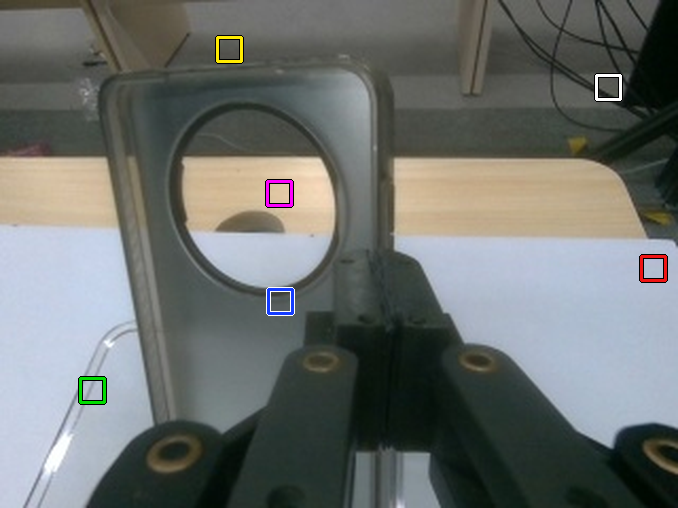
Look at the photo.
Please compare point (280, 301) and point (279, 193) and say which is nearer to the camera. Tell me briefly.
I'd say point (280, 301).
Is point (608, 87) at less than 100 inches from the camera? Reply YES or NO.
YES
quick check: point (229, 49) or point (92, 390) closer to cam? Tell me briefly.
Point (92, 390), I think.
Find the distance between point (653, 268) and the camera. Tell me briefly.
Depth: 9.6 inches.
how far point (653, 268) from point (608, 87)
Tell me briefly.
I get 60.7 inches.
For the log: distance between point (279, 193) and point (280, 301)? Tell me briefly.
Approximately 8.2 inches.
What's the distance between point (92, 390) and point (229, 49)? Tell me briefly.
That's roughly 75.7 inches.
